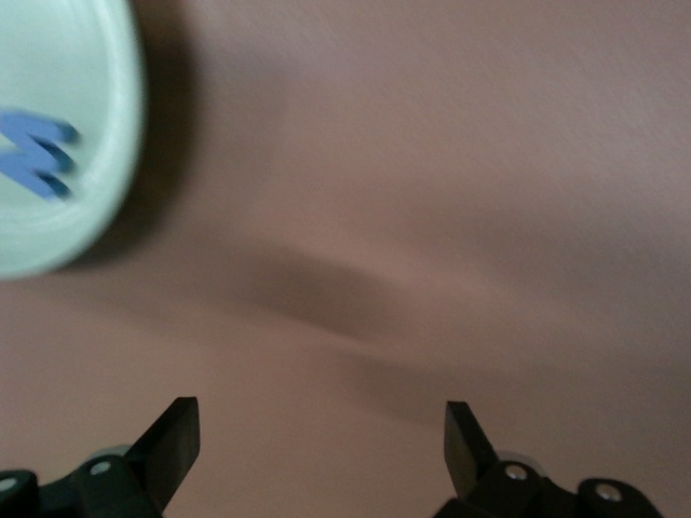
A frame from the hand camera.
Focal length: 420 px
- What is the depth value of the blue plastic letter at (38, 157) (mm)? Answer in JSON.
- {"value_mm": 192}
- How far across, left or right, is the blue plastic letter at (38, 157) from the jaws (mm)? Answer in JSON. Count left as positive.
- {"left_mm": 134}
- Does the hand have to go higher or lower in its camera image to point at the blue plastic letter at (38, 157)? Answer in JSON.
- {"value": "up"}
